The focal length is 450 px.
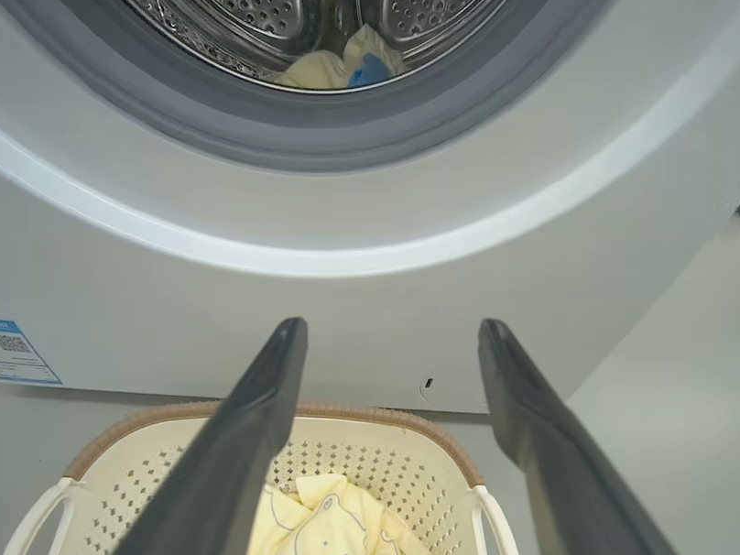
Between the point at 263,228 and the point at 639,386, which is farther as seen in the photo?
the point at 639,386

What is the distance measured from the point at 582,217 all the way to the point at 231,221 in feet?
0.779

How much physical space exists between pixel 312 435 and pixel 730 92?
362mm

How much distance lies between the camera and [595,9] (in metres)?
0.208

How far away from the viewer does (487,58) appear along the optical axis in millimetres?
233

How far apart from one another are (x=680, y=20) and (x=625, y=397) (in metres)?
0.472

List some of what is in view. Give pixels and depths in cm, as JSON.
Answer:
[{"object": "washing machine", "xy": [354, 250], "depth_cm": 32.9}, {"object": "basket", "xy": [392, 418], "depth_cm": 35.4}]

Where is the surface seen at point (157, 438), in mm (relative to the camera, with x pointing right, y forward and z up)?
(-160, 347, -122)

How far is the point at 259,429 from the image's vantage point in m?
0.086

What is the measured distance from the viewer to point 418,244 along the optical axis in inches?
12.65

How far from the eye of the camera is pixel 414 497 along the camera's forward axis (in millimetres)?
391

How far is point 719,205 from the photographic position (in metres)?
0.276

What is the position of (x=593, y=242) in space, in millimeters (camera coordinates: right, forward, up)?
(155, 302, 24)

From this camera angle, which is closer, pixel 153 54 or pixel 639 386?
pixel 153 54

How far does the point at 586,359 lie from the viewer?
419 mm

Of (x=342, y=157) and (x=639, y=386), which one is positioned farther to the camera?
(x=639, y=386)

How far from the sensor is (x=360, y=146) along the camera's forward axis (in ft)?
0.885

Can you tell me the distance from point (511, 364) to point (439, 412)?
1.471ft
